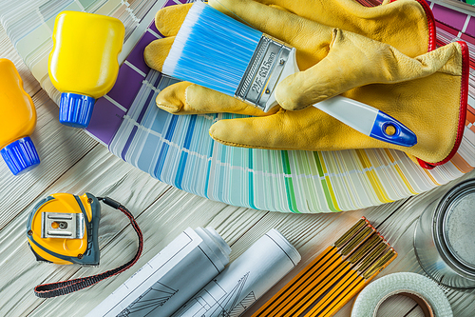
In the real scene, the plastic bottle with blue cap at (84, 62) and the blue bottle cap at (75, 109) are separated by 6 centimetres, point to point.
Looking at the rolled blueprint at (169, 277) and the white brush handle at (355, 113), the camera sits closer to the white brush handle.
Of the point at (113, 196) and the glove cuff at (461, 108), the one in front from the camera's view is the glove cuff at (461, 108).
The estimated depth of the blue bottle cap at (75, 109) from the camera is 55 centimetres.
The camera's distance to the point at (344, 108) comes out to 50 centimetres.
The range from the camera to the plastic bottle with blue cap at (84, 62) is 54 centimetres.
